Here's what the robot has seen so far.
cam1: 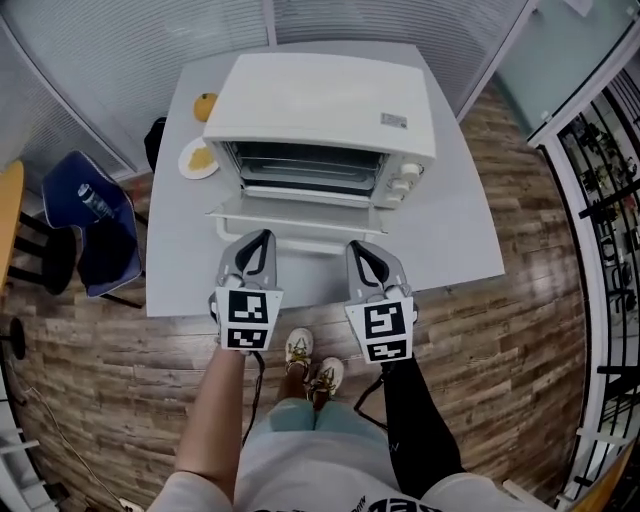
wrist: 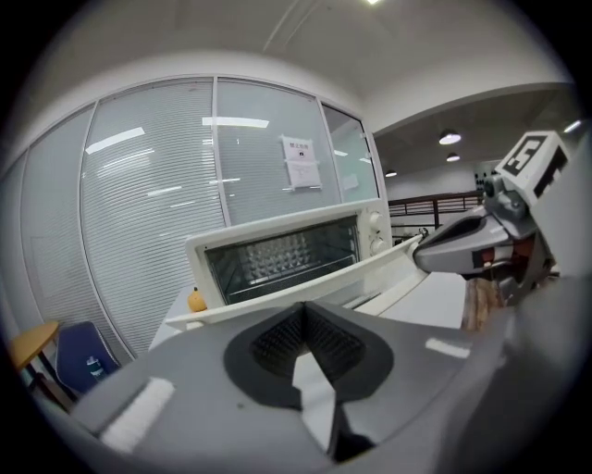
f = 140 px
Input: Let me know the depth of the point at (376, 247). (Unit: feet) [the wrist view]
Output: 0.9 ft
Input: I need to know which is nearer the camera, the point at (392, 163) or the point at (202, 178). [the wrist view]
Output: the point at (202, 178)
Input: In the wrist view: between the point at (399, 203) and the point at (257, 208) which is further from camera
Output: the point at (399, 203)
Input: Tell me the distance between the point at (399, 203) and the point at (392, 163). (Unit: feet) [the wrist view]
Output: 14.1 ft
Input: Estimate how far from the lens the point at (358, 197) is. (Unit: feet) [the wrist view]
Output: 5.1 ft
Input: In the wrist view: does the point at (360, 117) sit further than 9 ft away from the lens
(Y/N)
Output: N
